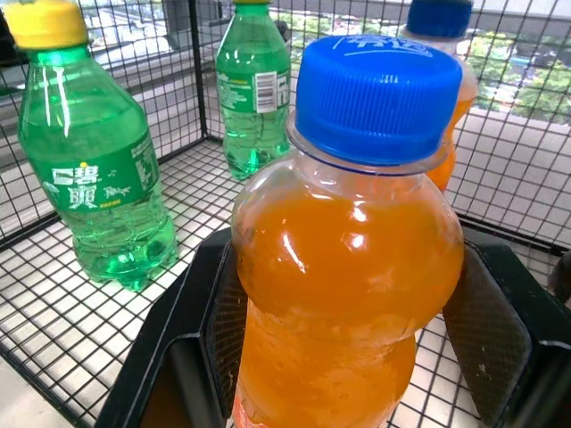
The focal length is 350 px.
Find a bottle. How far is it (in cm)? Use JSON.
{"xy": [348, 259], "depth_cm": 6.8}
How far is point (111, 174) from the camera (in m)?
0.187
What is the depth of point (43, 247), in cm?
26.3
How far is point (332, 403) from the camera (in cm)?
9.6
